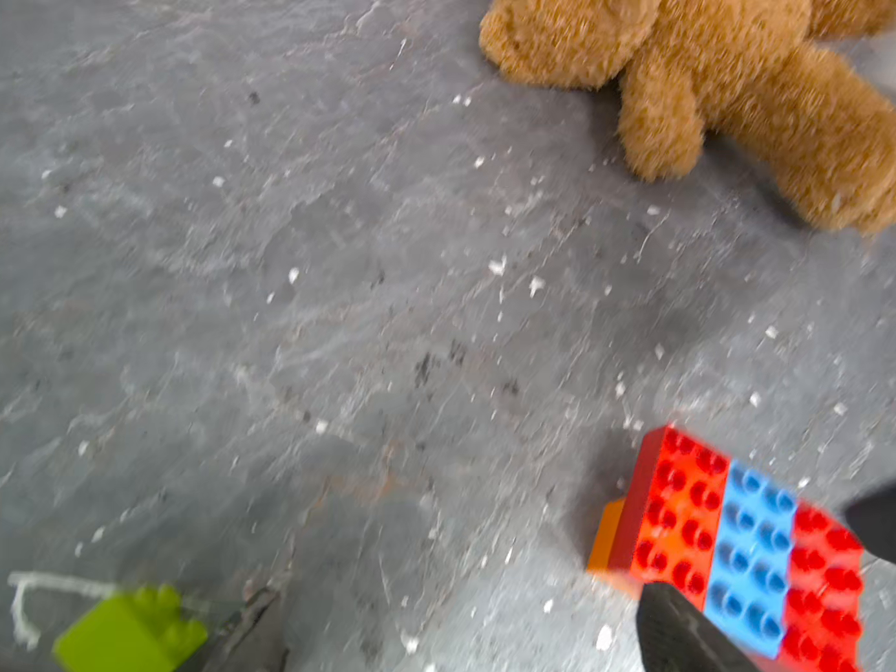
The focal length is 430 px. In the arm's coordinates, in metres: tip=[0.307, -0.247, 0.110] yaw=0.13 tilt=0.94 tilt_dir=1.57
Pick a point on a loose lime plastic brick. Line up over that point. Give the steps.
Loose lime plastic brick: pixel (130, 645)
Spot straight below the gripper: (424, 607)
Offset right in the image: about -0.094 m
Offset up in the image: about -0.009 m
Image right, in the arm's axes = (cos(yaw), sin(yaw)) = (cos(0.13), sin(0.13)) = (0.992, 0.130)
Image up, in the arm's axes = (-sin(yaw), cos(yaw)) = (-0.130, 0.992)
Move = offset right * image right + offset up * image up = -0.094 * (0.992, 0.130) + (-0.009) * (-0.130, 0.992) = (-0.092, -0.021) m
Goal = tip + move = (0.307, -0.247) + (-0.092, -0.021) = (0.215, -0.268) m
Length of the move = sqrt((-0.092)^2 + (-0.021)^2) = 0.094 m
Lined up to begin with (within 0.02 m)? 0.094 >= 0.02, so no
